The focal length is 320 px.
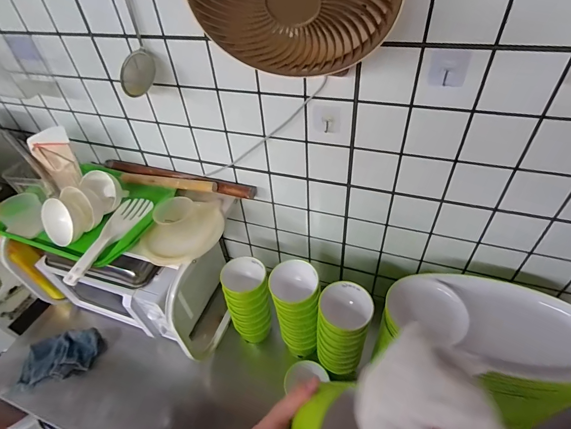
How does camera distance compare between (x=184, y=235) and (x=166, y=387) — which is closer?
(x=184, y=235)

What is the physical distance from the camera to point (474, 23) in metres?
0.478

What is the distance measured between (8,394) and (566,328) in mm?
1368

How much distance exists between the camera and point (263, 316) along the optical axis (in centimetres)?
86.5

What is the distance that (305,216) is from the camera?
882 mm

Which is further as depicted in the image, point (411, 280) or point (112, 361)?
point (112, 361)

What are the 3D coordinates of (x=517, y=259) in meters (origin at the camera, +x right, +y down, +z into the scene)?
(0.537, 0.104, 0.741)

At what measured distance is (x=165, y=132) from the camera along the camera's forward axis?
33.83 inches

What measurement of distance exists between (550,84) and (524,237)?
1.107 feet

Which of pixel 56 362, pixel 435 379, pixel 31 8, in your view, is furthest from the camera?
pixel 56 362

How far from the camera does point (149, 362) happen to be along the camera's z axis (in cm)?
94.3

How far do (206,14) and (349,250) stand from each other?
704mm

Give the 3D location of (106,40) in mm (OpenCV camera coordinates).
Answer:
(-415, -403, 743)

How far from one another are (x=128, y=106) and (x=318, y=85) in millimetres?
542

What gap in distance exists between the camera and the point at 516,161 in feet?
1.940

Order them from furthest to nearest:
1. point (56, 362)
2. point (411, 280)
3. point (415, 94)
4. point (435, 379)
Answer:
1. point (56, 362)
2. point (411, 280)
3. point (415, 94)
4. point (435, 379)

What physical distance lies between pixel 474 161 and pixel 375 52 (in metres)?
0.283

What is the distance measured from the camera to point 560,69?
0.481 meters

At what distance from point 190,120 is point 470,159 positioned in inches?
25.05

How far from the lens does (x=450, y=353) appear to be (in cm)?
30.1

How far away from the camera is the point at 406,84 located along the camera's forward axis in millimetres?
566

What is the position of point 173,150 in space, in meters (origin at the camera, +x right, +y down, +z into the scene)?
(-0.315, -0.181, 0.897)
